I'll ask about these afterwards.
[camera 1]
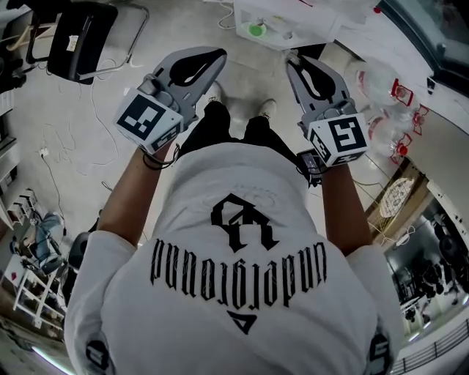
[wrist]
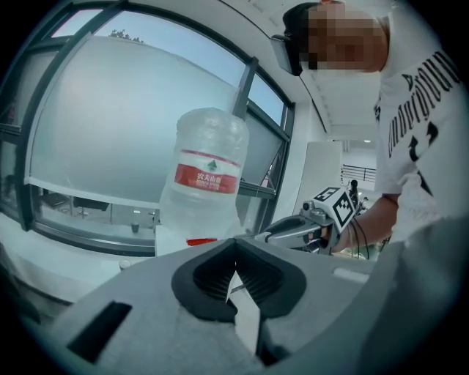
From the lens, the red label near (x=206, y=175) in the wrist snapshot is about 11in away.
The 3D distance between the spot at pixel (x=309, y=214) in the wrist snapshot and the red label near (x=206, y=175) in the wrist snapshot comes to 11in.
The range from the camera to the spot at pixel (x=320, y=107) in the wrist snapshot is 58in.
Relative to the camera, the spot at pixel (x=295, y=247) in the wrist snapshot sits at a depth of 7in.
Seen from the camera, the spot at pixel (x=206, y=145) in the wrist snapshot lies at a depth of 11in.
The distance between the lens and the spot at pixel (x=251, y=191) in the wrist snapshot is 45in.
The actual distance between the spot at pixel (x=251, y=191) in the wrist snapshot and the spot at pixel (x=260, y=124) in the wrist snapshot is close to 31in.
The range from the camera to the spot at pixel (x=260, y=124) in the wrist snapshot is 45in.
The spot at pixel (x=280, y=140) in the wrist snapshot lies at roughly 57in from the camera.
